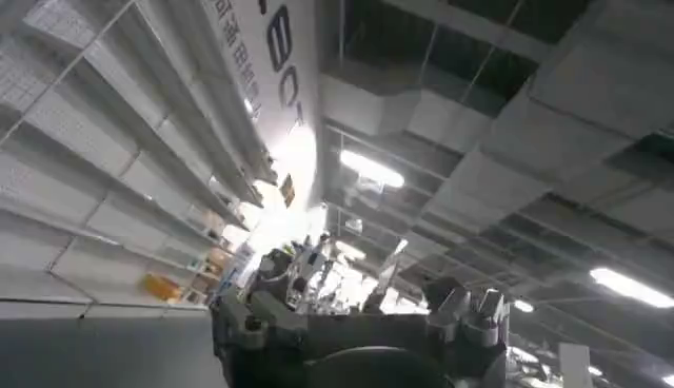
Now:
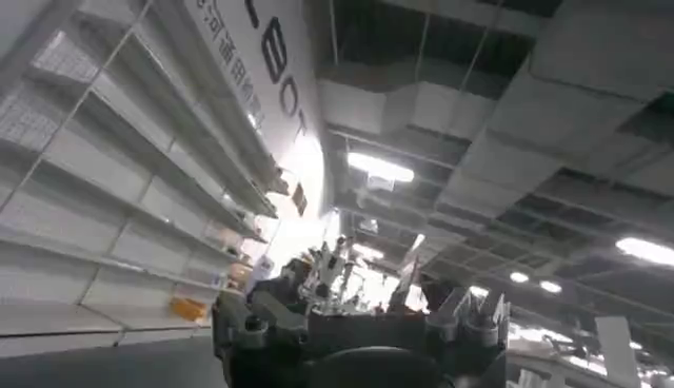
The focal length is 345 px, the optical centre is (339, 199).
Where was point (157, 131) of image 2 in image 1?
[149, 106]
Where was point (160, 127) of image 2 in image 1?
[153, 102]
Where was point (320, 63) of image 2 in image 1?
[324, 58]
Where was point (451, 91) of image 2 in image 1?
[450, 103]
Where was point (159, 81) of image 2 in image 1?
[157, 56]
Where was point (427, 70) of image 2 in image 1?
[429, 79]
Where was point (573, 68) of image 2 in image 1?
[570, 97]
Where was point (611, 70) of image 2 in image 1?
[606, 104]
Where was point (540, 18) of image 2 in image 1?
[545, 44]
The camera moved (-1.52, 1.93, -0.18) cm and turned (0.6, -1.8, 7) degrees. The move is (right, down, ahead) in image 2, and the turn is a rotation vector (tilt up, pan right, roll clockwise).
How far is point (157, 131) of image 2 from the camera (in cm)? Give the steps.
Match in image 1: (149, 106)
Lens distortion: small
Corrected for the turn = (149, 106) rotated by (-0.6, 1.8, -7) degrees = (154, 134)
Parallax in x = 154 - 157 = -3 px, too small to triangulate
Estimated depth ≈ 206.6 cm
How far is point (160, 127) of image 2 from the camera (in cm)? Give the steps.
Match in image 1: (153, 102)
Lens distortion: small
Corrected for the turn = (153, 102) rotated by (-0.6, 1.8, -7) degrees = (157, 130)
Parallax in x = 157 - 160 = -3 px, too small to triangulate
Estimated depth ≈ 207.0 cm
